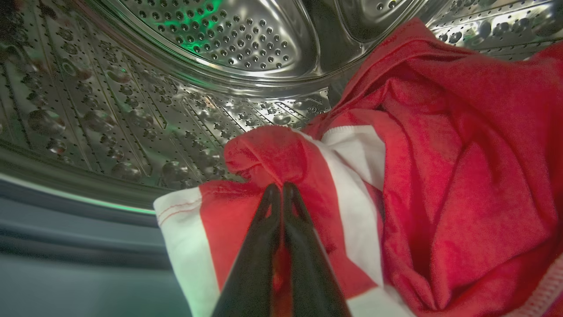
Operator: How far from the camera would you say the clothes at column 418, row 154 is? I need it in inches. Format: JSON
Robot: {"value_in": 4.1}
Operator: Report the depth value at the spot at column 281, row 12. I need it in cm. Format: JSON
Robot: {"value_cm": 31.1}
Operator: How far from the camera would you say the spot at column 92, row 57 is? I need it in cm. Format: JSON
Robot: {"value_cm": 25.8}
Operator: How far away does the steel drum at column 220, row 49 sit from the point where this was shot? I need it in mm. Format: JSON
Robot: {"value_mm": 354}
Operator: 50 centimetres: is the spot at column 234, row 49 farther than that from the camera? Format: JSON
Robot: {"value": false}
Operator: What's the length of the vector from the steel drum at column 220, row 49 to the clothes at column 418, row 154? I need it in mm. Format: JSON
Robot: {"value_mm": 361}
